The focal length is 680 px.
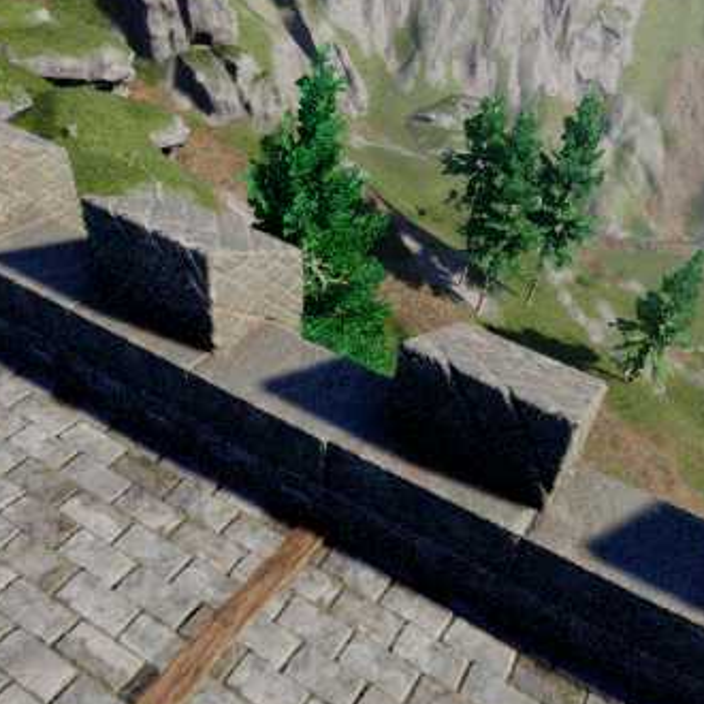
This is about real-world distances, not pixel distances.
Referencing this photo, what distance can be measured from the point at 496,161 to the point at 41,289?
36817mm

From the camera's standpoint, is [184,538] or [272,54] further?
[272,54]

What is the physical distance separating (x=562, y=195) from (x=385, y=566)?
40.8 meters

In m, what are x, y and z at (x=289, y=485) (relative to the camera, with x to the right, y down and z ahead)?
(-0.51, 1.14, 5.81)

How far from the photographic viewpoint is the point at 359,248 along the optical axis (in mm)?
16250

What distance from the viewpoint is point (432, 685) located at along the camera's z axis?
4.84m

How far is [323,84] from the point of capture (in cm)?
1357

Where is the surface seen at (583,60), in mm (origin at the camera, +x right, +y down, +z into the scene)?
(26622, -32968, 77149)

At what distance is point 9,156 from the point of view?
708 cm

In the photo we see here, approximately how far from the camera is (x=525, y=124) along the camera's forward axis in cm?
3709

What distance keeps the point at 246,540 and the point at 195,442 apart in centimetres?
108

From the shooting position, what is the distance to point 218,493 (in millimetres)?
6089

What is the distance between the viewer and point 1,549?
5560mm

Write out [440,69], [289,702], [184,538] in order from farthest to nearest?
1. [440,69]
2. [184,538]
3. [289,702]

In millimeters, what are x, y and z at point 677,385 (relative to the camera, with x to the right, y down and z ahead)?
(23746, 2446, 47411)

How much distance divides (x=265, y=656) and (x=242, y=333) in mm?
2644

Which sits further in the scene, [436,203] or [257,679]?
[436,203]

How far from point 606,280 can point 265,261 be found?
6024cm

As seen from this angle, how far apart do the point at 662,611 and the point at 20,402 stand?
589cm

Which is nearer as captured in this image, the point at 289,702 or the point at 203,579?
the point at 289,702

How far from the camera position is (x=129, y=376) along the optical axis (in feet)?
20.7

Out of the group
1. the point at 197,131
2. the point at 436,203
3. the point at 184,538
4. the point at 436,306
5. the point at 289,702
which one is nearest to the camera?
the point at 289,702

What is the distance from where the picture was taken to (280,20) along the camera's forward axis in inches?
2712
